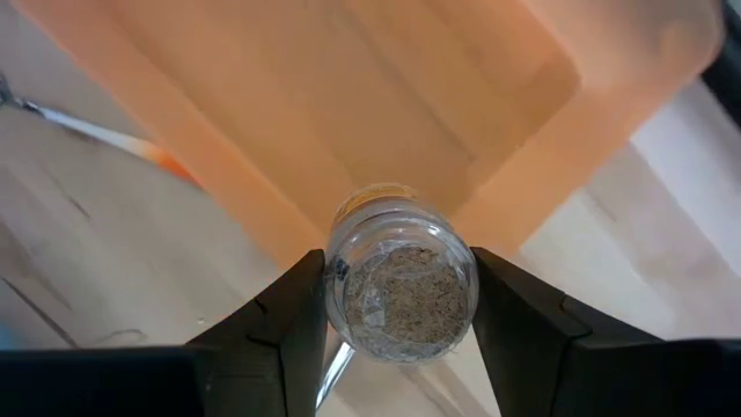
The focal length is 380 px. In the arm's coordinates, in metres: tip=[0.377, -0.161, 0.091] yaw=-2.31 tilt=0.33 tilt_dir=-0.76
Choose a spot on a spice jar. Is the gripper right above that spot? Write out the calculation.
Spice jar: pixel (403, 289)
Spot straight below the gripper: (405, 268)
Error right in the image ≈ -0.002 m
Error up in the image ≈ -0.001 m
Image right, in the arm's axes = (cos(yaw), sin(yaw)) = (cos(-2.31), sin(-2.31)) = (-0.674, -0.739)
Image up, in the arm's axes = (-sin(yaw), cos(yaw)) = (0.739, -0.674)
Move = error right · image right + error up · image up = -0.002 · (-0.674, -0.739) + (-0.001) · (0.739, -0.674) = (0.001, 0.002) m
New position = tip + move = (0.377, -0.161) + (0.001, 0.002) = (0.378, -0.159) m
Length of the move = √(0.001² + 0.002²) = 0.002 m
Lined up (within 0.02 m)? 0.002 < 0.02, so yes
